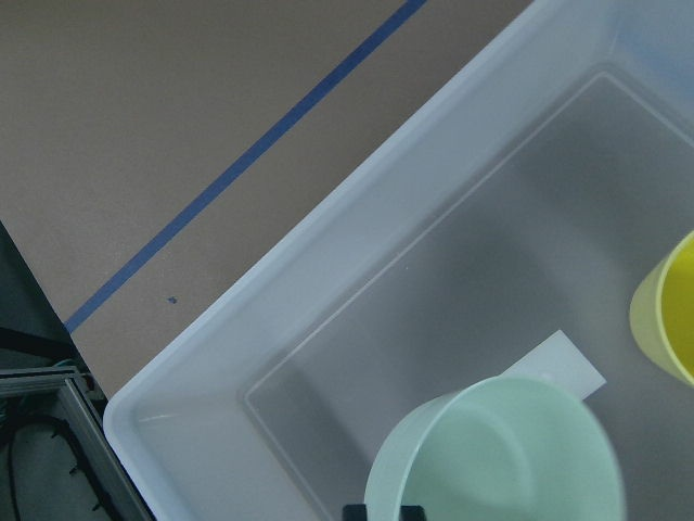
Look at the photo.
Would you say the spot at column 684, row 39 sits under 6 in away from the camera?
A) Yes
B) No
B) No
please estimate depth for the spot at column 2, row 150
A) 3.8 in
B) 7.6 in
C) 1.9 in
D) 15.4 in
D) 15.4 in
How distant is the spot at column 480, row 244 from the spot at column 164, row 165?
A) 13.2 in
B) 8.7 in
B) 8.7 in
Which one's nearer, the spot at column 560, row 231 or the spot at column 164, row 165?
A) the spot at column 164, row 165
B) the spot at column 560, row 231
B) the spot at column 560, row 231
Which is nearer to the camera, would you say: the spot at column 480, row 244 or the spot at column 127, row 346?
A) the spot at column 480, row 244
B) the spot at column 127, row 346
A) the spot at column 480, row 244
